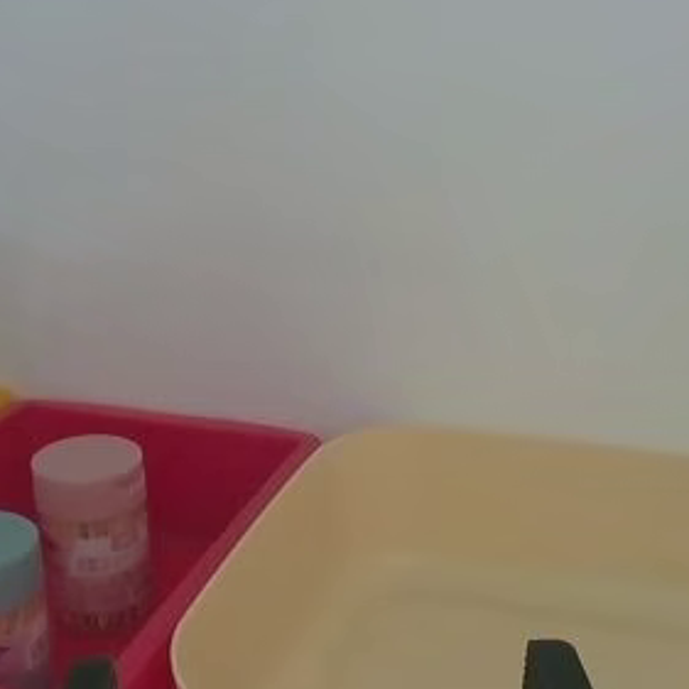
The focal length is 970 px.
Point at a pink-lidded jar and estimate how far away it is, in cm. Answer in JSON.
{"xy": [91, 491], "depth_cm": 41.1}
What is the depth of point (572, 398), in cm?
45.7
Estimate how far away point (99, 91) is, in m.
0.468
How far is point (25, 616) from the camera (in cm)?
35.3
